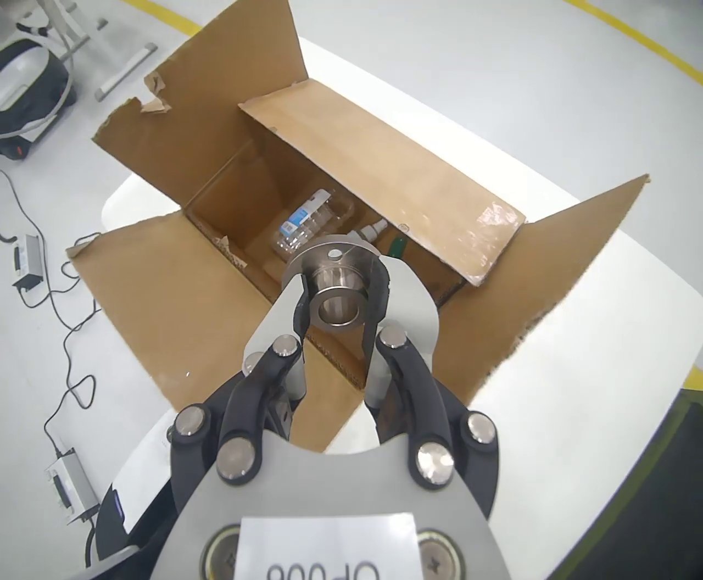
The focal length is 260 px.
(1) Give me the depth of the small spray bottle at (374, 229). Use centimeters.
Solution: The depth is 41.6cm.
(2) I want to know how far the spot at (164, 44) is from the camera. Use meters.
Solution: It's 1.510m away.
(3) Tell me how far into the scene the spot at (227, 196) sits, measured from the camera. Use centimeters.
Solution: 35.4cm.
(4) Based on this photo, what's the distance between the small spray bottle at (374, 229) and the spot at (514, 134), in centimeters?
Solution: Close to 117.0cm.
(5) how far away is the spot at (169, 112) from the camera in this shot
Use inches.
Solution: It's about 9.4in away.
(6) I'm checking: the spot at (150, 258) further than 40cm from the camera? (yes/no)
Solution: No
